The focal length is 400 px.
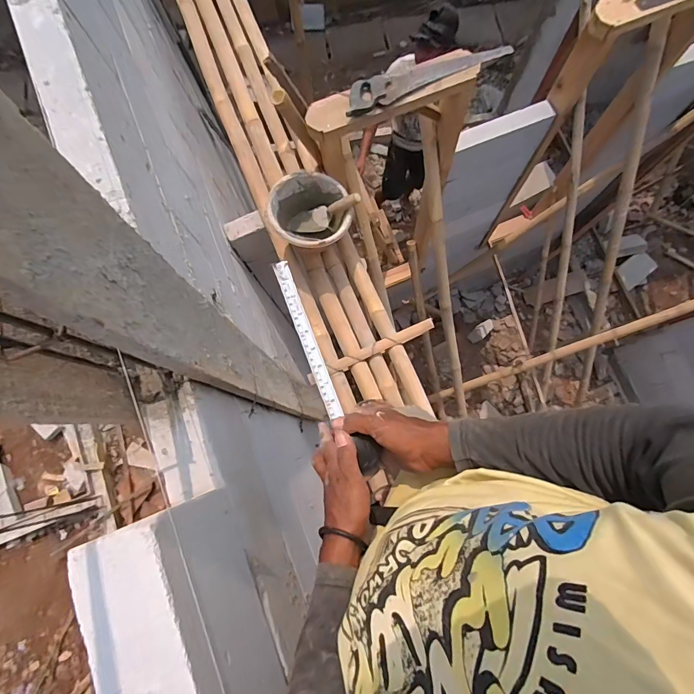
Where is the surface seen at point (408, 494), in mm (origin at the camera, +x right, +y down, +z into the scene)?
(82, 193, 519)

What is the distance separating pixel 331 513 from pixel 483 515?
193 mm

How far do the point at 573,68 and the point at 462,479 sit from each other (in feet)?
5.729

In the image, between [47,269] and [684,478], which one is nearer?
[684,478]

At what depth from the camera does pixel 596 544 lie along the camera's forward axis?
7.35 inches

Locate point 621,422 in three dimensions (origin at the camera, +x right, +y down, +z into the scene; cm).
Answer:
(24.0, 6.6, 33.5)

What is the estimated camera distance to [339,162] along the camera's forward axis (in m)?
1.473

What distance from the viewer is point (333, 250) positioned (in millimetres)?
1471

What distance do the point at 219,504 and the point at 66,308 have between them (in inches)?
12.22

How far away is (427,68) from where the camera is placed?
1.218m

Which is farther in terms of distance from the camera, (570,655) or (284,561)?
(284,561)

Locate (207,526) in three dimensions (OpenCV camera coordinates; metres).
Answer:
(-0.152, 0.198, 0.453)

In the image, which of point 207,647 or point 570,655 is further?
point 207,647

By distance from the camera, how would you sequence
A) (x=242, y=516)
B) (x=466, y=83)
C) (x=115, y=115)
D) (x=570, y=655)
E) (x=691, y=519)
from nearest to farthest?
(x=570, y=655) < (x=691, y=519) < (x=242, y=516) < (x=115, y=115) < (x=466, y=83)

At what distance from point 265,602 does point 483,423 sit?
14.53 inches

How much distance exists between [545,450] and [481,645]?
230 millimetres

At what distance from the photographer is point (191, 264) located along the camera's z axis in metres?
0.864

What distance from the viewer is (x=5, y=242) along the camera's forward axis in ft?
0.865

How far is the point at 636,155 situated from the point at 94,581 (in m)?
2.507

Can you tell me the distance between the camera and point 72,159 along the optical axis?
25.94 inches

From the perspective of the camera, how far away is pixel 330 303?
4.756 feet

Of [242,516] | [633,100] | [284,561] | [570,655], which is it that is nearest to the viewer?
[570,655]

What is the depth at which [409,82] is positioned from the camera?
1.221 meters
